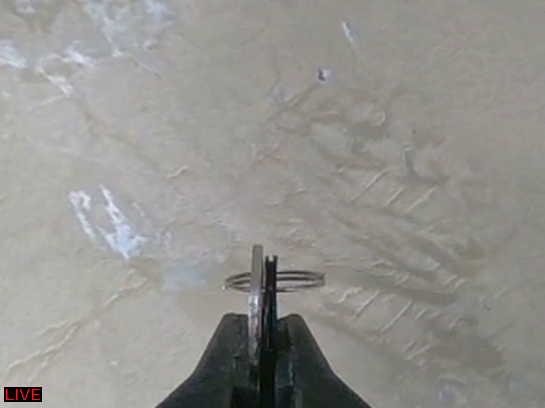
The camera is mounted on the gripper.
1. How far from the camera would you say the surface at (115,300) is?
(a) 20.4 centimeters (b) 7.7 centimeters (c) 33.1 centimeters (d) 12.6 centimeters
a
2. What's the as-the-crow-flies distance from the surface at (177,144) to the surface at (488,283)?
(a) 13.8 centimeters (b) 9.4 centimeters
b
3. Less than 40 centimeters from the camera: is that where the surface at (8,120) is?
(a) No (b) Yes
b
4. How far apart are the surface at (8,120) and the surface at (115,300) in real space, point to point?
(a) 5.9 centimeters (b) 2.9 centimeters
a
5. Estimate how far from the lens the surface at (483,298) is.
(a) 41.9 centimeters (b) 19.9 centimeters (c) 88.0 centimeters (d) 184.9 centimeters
b
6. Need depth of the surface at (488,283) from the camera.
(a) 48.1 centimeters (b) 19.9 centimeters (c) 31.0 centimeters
b
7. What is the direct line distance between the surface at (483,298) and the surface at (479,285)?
0.4 centimeters.
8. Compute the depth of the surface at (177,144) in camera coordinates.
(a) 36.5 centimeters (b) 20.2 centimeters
b
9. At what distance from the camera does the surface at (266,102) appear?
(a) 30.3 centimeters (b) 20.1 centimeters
b
